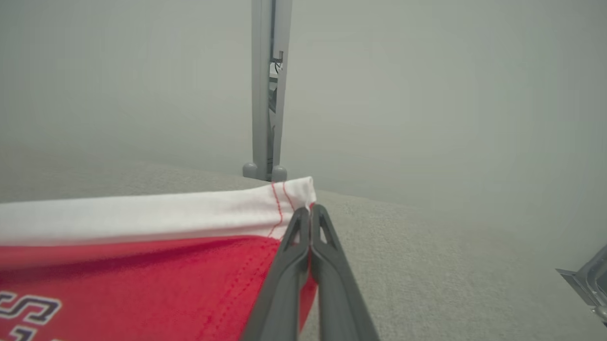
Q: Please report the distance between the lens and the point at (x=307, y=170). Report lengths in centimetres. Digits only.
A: 62.1
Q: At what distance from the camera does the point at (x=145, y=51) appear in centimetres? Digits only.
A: 53.2
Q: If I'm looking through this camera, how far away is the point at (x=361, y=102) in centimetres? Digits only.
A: 52.4
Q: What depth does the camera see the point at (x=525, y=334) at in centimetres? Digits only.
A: 17.3
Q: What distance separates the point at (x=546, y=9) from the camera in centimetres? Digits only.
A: 40.1
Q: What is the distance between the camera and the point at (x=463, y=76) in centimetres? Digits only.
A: 47.0
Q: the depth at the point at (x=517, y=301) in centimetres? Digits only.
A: 20.2
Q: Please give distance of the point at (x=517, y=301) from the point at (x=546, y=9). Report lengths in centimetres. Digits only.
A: 49.2
